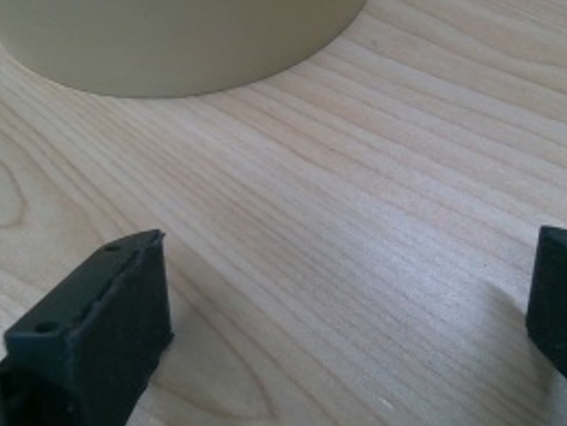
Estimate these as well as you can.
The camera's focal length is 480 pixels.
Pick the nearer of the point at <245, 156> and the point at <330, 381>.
point at <330, 381>
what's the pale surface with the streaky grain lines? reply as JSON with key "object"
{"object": "wooden tabletop"}
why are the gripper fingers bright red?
They're not red, they're black.
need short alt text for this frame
Two dark gripper fingers over a light wood-grain surface, with the base of a rounded beige object at the top left.
